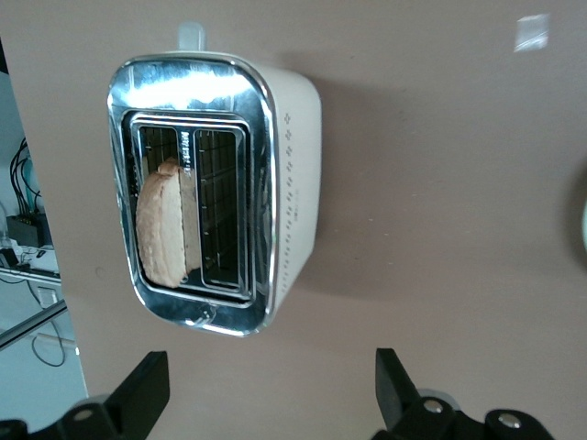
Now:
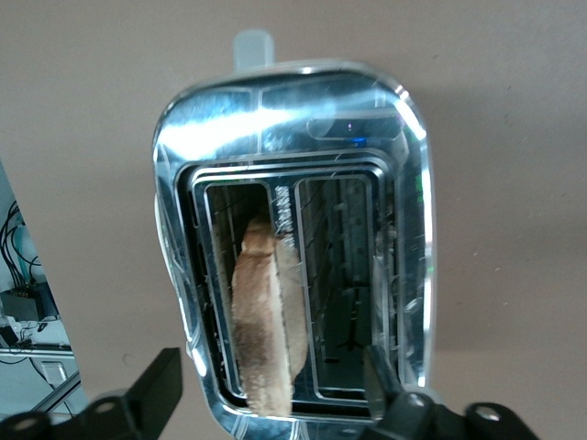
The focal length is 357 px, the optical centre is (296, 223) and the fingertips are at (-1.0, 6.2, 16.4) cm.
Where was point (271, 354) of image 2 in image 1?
[157, 234]
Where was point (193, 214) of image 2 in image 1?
[130, 144]
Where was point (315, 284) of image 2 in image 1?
[214, 208]
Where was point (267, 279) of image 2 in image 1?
[162, 187]
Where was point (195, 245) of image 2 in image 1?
[132, 166]
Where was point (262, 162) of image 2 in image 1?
[173, 114]
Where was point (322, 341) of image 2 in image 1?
[216, 251]
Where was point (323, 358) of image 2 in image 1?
[218, 265]
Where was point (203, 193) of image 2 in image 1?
[137, 130]
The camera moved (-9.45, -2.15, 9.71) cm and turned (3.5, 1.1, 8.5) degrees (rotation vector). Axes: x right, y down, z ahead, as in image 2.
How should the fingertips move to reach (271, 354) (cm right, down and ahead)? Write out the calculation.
In image 1: (157, 234)
Lens distortion: small
Corrected for the turn = (157, 234) rotated by (-3.5, -1.1, -8.5) degrees = (153, 277)
Parallax in x = 153 - 271 = -118 px
Pixels from centre = 153 - 296 = -143 px
Depth = (focal length * move right - pixels from centre * move ahead) / parallax = (357 * (-9.45) - (-143) * 9.71) / (-118) = (-3373.65 - (-1388.53)) / (-118) = -1985.12 / (-118) = 16.8 cm
Right of the camera = (x - centre x) * depth / focal length = (271 - 296) * 16.8 / 357 = -1.2 cm
Down from the camera = (y - centre y) * depth / focal length = (354 - 223) * 16.8 / 357 = 6.2 cm
Offset = (right, down, depth) - fingertips = (-1.2, 6.2, 16.8) - (-1.0, 6.2, 16.4) = (-0.2, 0.0, 0.4) cm
Would the fingertips close on that exact spot? yes
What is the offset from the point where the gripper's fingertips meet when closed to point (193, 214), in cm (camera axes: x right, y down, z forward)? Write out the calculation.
In image 1: (130, 144)
Lens distortion: small
Corrected for the turn = (130, 144) rotated by (-3.5, -1.1, -8.5) degrees = (115, 192)
Parallax in x = 115 - 193 = -78 px
Pixels from centre = 115 - 296 = -181 px
Depth = (focal length * move right - pixels from centre * move ahead) / parallax = (357 * (-9.45) - (-181) * 9.71) / (-78) = (-3373.65 - (-1757.51)) / (-78) = -1616.14 / (-78) = 20.7 cm
Right of the camera = (x - centre x) * depth / focal length = (193 - 296) * 20.7 / 357 = -6.0 cm
Down from the camera = (y - centre y) * depth / focal length = (214 - 223) * 20.7 / 357 = -0.5 cm
Offset = (right, down, depth) - fingertips = (-6.0, -0.5, 20.7) - (-1.0, 6.2, 16.4) = (-5.0, -6.7, 4.3) cm
Would the fingertips close on that exact spot? no
